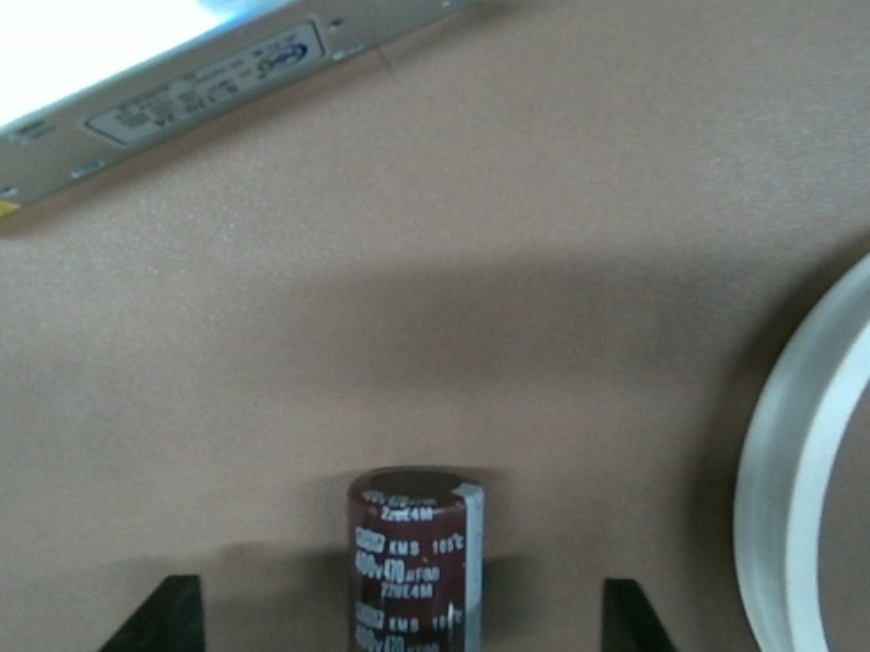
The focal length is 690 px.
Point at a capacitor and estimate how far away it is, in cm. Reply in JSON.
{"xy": [413, 516], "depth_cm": 14.0}
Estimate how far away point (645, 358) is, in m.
0.17
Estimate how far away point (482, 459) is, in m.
0.17
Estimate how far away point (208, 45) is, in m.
0.12
